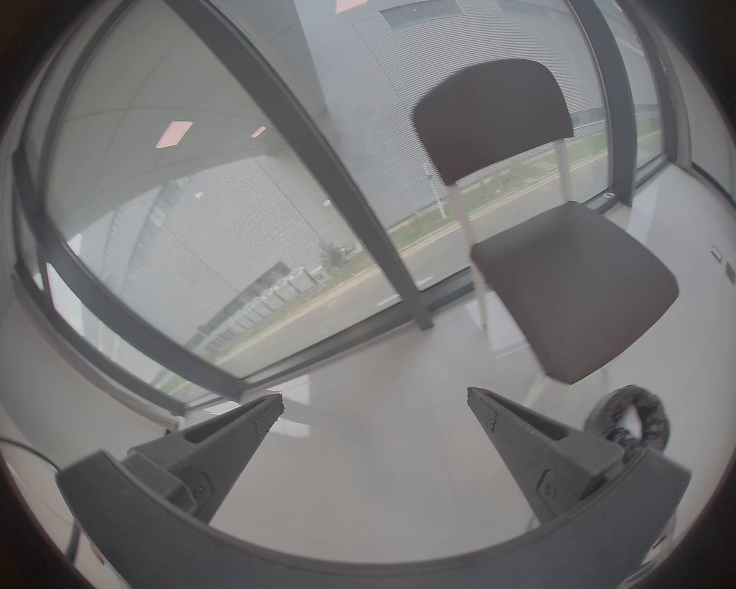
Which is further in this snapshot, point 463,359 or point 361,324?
point 361,324

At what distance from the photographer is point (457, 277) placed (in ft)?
2.92

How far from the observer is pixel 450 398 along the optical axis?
626mm

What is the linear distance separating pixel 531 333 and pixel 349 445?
0.75 meters

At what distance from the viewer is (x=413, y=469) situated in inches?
20.49

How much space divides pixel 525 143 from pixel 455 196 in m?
0.22

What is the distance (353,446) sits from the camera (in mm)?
662

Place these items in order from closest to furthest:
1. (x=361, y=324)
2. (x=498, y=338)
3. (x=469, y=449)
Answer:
(x=469, y=449), (x=498, y=338), (x=361, y=324)

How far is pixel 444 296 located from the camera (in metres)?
0.87

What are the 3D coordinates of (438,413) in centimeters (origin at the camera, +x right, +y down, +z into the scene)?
(24.9, 42.0, 61.2)

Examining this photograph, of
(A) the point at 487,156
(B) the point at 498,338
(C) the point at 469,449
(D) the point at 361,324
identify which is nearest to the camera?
(A) the point at 487,156

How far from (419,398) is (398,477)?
0.970ft

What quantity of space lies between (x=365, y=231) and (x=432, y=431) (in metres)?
0.69

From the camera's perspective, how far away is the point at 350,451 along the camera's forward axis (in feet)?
2.13

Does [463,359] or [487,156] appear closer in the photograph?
[487,156]

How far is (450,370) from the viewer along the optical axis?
2.287 feet

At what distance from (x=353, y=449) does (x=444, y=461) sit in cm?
34.8

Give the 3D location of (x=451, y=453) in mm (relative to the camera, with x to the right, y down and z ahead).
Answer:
(270, 511, 502)

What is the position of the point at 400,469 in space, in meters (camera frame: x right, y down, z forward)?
(0.111, 0.599, 0.537)

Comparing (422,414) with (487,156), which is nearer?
(487,156)

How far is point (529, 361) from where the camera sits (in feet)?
1.83

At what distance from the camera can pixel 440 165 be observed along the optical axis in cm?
36.6

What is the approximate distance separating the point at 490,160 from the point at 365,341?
2.898ft
